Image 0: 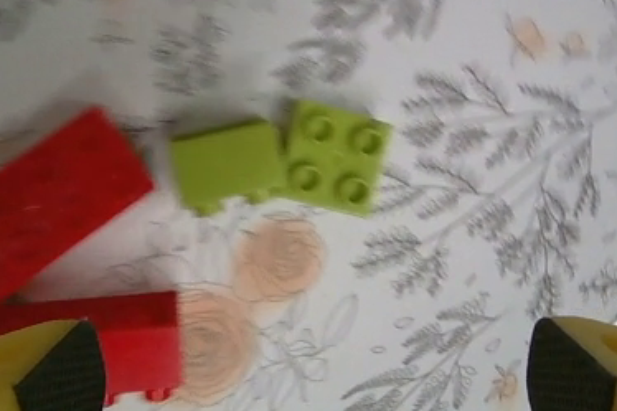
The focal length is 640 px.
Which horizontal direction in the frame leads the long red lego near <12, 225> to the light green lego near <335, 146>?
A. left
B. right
B

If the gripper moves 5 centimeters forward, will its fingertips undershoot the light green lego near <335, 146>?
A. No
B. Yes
B

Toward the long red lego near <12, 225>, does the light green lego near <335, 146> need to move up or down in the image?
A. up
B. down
B

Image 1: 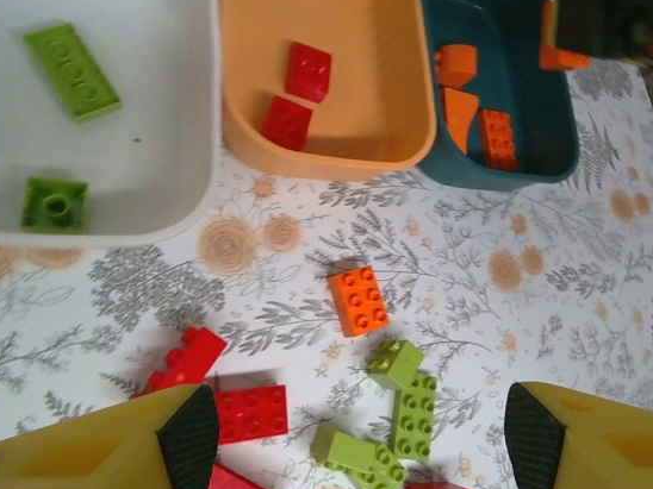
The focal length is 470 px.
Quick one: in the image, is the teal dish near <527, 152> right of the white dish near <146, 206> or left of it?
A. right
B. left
A

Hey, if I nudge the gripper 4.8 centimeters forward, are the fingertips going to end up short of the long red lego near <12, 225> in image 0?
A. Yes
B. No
A

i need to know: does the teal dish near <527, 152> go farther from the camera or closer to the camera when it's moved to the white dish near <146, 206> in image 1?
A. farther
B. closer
B

